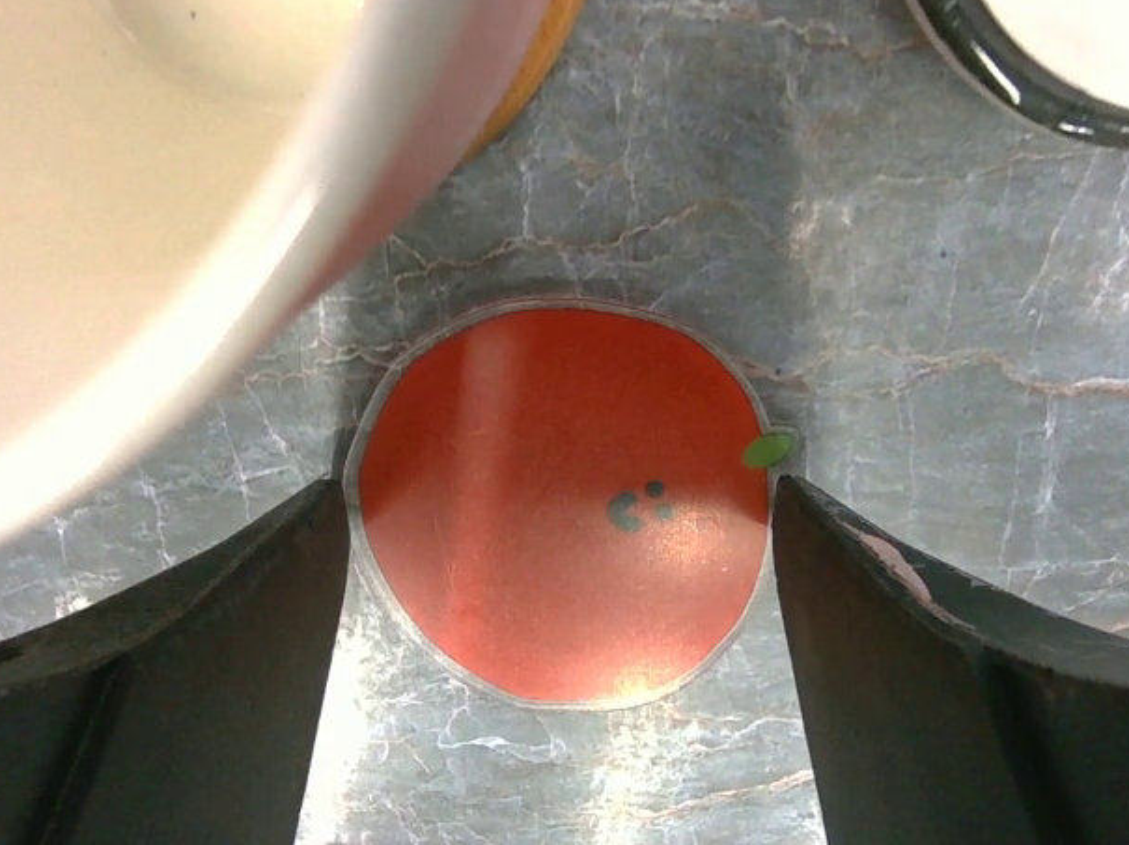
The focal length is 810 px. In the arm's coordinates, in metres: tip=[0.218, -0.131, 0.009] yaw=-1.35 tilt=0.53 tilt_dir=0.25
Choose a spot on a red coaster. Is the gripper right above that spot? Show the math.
Red coaster: pixel (560, 498)
Spot straight below the gripper: (560, 499)
Error right in the image: about 0.000 m
Error up in the image: about 0.000 m
Image right, in the arm's axes = (cos(yaw), sin(yaw)) = (cos(-1.35), sin(-1.35)) = (0.219, -0.976)
Image up, in the arm's axes = (-sin(yaw), cos(yaw)) = (0.976, 0.219)
Move = error right * image right + error up * image up = 0.000 * (0.219, -0.976) + 0.000 * (0.976, 0.219) = (0.000, 0.000) m
Target = tip + move = (0.218, -0.131) + (0.000, 0.000) = (0.218, -0.131) m
Length of the move = sqrt(0.000^2 + 0.000^2) = 0.000 m
Lined up (within 0.02 m)? 0.000 < 0.02, so yes
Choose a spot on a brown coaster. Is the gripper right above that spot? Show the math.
Brown coaster: pixel (527, 79)
Spot straight below the gripper: (560, 499)
Error right in the image: about -0.004 m
Error up in the image: about 0.073 m
Image right, in the arm's axes = (cos(yaw), sin(yaw)) = (cos(-1.35), sin(-1.35)) = (0.219, -0.976)
Image up, in the arm's axes = (-sin(yaw), cos(yaw)) = (0.976, 0.219)
Move = error right * image right + error up * image up = -0.004 * (0.219, -0.976) + 0.073 * (0.976, 0.219) = (0.070, 0.020) m
Target = tip + move = (0.218, -0.131) + (0.070, 0.020) = (0.288, -0.111) m
Length of the move = sqrt(0.070^2 + 0.020^2) = 0.073 m
Lined up (within 0.02 m)? 0.073 >= 0.02, so no
